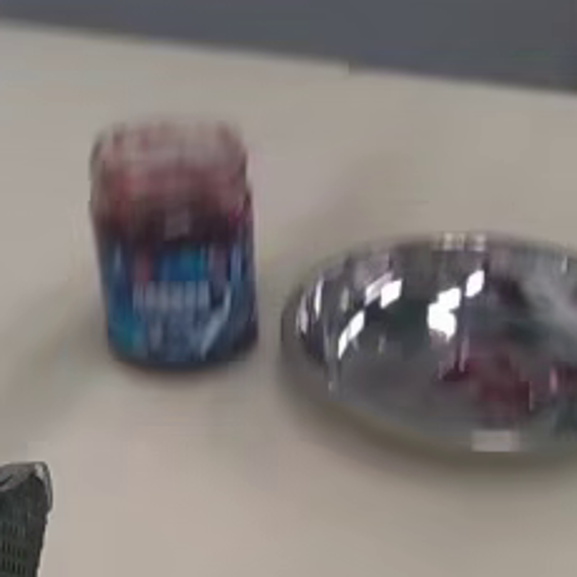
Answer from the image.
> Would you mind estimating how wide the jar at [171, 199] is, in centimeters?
Approximately 5.4 centimeters.
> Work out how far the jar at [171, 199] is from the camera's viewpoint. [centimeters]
About 32.7 centimeters.
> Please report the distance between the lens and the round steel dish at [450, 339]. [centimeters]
That's 37.2 centimeters.
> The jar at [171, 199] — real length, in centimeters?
Approximately 8.6 centimeters.
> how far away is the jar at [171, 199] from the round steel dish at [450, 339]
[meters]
It's about 0.116 meters.
